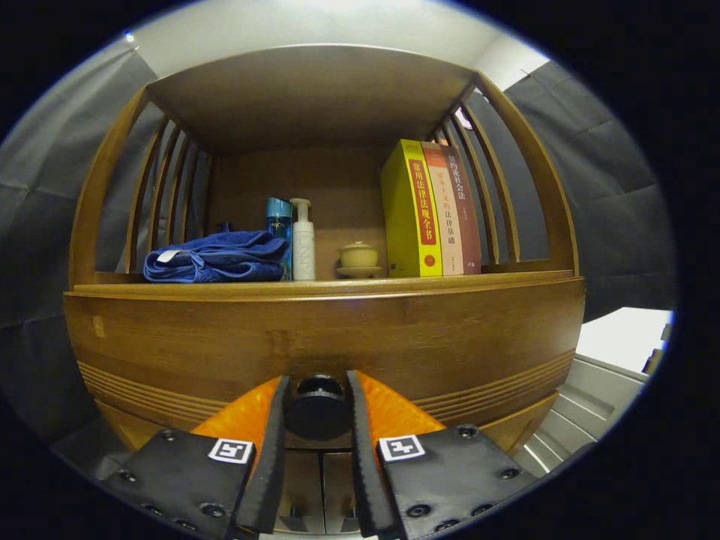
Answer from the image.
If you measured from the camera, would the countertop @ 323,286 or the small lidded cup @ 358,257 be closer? The countertop
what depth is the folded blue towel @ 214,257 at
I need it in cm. 24.5 cm
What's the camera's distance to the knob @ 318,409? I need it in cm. 10.6 cm
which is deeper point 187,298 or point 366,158 Point 366,158
